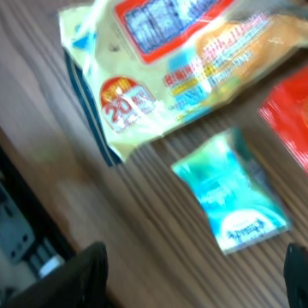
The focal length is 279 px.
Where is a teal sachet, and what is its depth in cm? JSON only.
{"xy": [237, 205], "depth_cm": 17.7}
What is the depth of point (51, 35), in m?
0.262
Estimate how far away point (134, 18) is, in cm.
18.0
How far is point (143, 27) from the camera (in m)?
0.183
